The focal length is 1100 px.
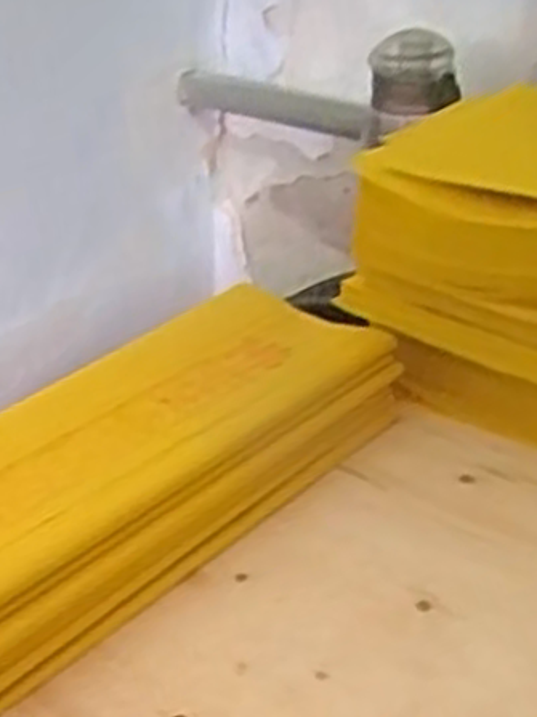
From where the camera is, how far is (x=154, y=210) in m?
1.255

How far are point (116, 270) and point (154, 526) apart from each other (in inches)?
27.04

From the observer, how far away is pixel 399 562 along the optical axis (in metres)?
0.607

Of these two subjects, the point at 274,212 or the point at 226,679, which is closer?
the point at 226,679

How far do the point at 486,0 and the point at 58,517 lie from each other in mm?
714

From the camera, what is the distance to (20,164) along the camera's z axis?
3.552 feet

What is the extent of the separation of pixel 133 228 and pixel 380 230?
0.578 m

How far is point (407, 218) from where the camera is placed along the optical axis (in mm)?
683

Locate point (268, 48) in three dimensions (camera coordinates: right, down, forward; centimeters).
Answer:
(-0.1, -33.3, 122.5)

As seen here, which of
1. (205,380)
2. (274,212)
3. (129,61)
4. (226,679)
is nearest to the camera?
(226,679)

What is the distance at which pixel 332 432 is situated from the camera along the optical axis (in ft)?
2.243

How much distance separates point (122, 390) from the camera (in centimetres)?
67.0

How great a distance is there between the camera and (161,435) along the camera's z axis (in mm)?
621

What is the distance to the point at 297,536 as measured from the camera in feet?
2.053

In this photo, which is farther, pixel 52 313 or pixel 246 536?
pixel 52 313

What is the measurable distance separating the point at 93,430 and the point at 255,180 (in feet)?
2.295

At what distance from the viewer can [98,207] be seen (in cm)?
119.4

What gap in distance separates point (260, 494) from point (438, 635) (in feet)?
0.440

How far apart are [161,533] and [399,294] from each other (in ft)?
0.821

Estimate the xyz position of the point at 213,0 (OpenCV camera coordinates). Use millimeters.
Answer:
(-62, -392, 1247)

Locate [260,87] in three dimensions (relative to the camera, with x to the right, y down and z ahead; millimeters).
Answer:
(-10, -294, 1230)

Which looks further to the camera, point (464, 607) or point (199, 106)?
point (199, 106)

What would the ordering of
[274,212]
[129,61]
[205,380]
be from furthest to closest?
[274,212] > [129,61] > [205,380]
